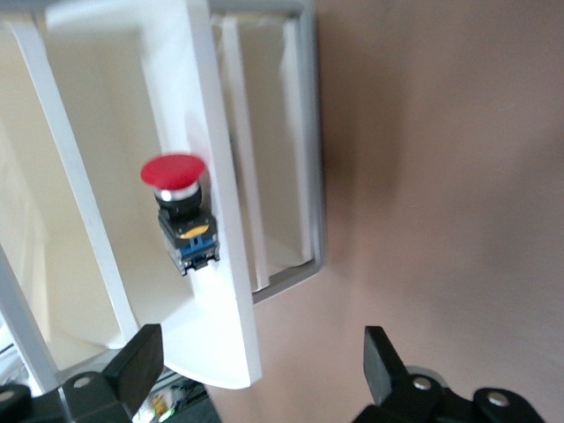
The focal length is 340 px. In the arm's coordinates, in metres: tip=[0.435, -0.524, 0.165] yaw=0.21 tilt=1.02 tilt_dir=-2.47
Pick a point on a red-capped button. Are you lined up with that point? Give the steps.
Red-capped button: at (171, 172)
Going straight down, the gripper lands at: (460, 237)
Error right in the picture ~ -0.105 m
Error up in the picture ~ 0.058 m
Picture right, in the arm's axes = (cos(yaw), sin(yaw)) = (cos(0.21), sin(0.21)) = (0.978, 0.208)
Picture up, in the arm's axes = (-sin(yaw), cos(yaw)) = (-0.208, 0.978)
Move = error right * picture right + error up * picture up = -0.105 * (0.978, 0.208) + 0.058 * (-0.208, 0.978) = (-0.115, 0.035) m
Target = tip + move = (0.435, -0.524) + (-0.115, 0.035) = (0.320, -0.489) m
Distance to move = sqrt((-0.115)**2 + 0.035**2) = 0.120 m
Lined up (within 0.02 m)? 0.120 >= 0.02, so no
